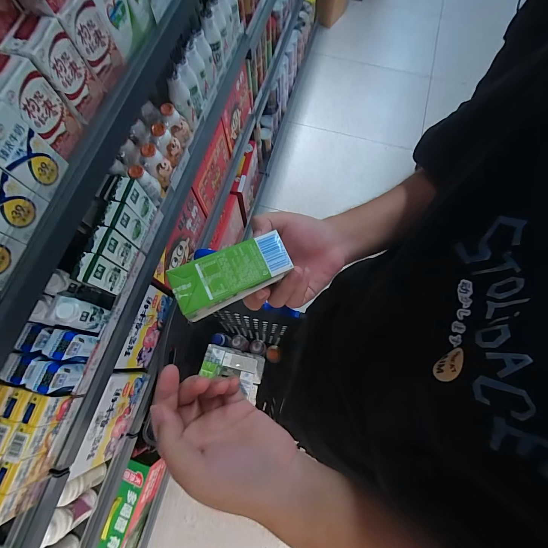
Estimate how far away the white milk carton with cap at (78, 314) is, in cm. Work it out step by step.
Edges: (49, 309), (106, 319)
Real size ≈ 11.0 cm
Size in pixels = √((106 - 49)² + (319 - 309)²) = 58 px
Focal length ≈ 290 px
Distance = focal length × real size / size in pixels = 290 × 11.0 / 58 = 55.0 cm
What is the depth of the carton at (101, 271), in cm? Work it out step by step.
Edges: (78, 264), (125, 282)
Real size ≈ 9.7 cm
Size in pixels = √((125 - 78)² + (282 - 264)²) = 50 px
Distance = focal length × real size / size in pixels = 290 × 9.7 / 50 = 56.3 cm
